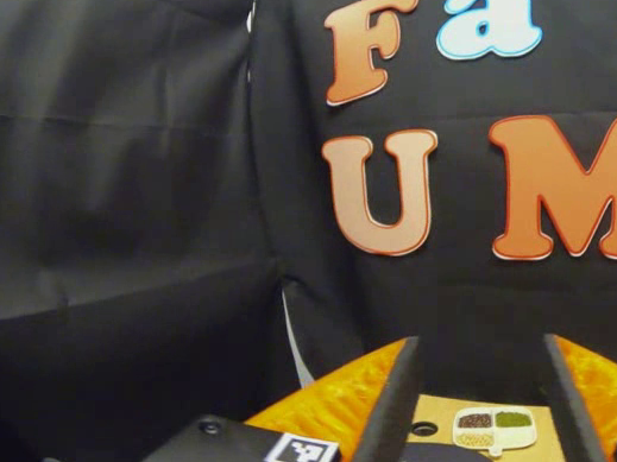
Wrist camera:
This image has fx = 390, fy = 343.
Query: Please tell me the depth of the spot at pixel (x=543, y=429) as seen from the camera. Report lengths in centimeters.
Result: 53.0 cm
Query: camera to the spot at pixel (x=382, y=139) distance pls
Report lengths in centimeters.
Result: 88.7 cm
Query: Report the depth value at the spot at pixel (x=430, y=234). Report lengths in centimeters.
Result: 80.7 cm
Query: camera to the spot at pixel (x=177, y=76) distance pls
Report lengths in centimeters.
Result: 95.7 cm
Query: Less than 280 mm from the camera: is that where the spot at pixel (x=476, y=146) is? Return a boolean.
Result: false
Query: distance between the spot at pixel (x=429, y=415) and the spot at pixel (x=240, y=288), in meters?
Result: 0.619 m
